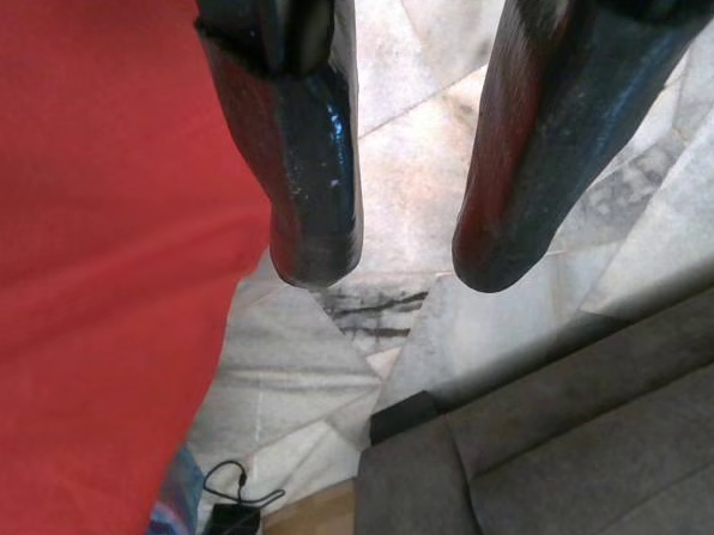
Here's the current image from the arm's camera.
Is pixel (x=290, y=368) further away from the camera than the pillow located at (x=90, y=283)? Answer in JSON. -> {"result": true}
Pixel (x=661, y=184) vs pixel (x=140, y=318): is the first one nearer the camera? Answer in JSON. -> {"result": false}
hey which is further back, pixel (x=685, y=64) or pixel (x=230, y=438)
Answer in JSON. -> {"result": "pixel (x=230, y=438)"}
Estimate depth: pixel (x=568, y=266). In cm, please. Answer in JSON. -> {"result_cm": 77.7}
Need depth of pixel (x=572, y=256) from the camera. In cm, please. Answer in JSON. -> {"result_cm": 76.7}
Straight-line distance, pixel (x=230, y=438) to the pillow located at (x=90, y=283), in cm? Answer in JSON. -> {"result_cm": 69.2}
